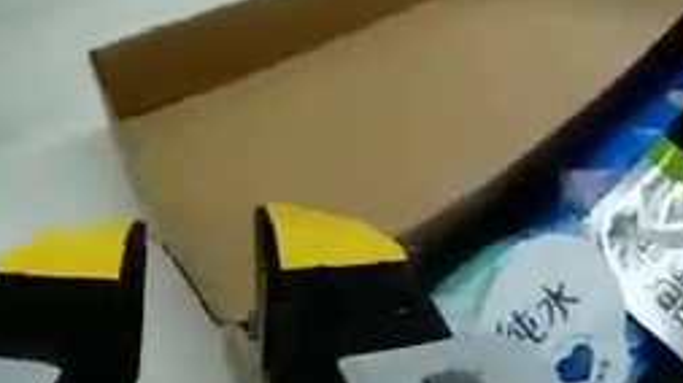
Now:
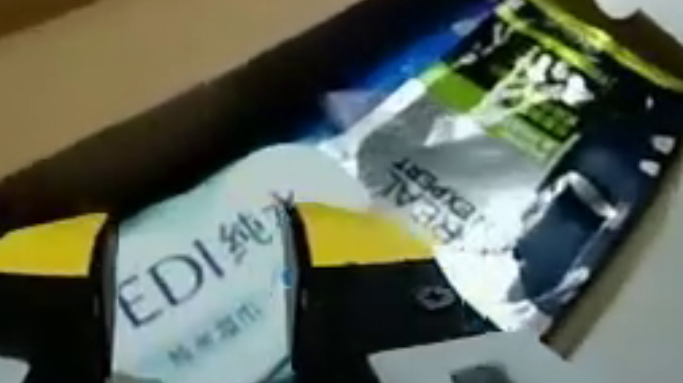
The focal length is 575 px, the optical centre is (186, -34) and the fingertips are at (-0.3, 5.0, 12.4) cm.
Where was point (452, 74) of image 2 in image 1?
[676, 149]
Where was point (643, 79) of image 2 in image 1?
out of view
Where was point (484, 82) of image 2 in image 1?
out of view
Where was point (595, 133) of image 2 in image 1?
out of view
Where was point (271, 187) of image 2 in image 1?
[540, 282]
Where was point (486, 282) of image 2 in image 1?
out of view
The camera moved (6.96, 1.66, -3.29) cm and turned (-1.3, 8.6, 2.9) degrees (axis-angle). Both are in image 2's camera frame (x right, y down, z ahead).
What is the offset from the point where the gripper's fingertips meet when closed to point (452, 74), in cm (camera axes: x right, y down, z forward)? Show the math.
In image 1: (676, 149)
Lens distortion: too large to triangulate
Estimated depth ≈ 23.7 cm
Right of the camera ≈ 12.0 cm
Down from the camera ≈ 4.9 cm
From the fingertips = (right, down, depth) − fingertips = (12.0, 4.9, 23.7) − (-0.3, 5.0, 12.4) = (12.3, -0.1, 11.3) cm
Would the fingertips close on that exact spot? no
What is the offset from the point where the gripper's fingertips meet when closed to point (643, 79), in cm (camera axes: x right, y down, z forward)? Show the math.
In image 1: out of view, so can't triangulate
Estimated depth ≈ 20.3 cm
Right of the camera ≈ 21.6 cm
Down from the camera ≈ 5.4 cm
From the fingertips = (right, down, depth) − fingertips = (21.6, 5.4, 20.3) − (-0.3, 5.0, 12.4) = (21.9, 0.4, 7.9) cm
Would the fingertips close on that exact spot? no
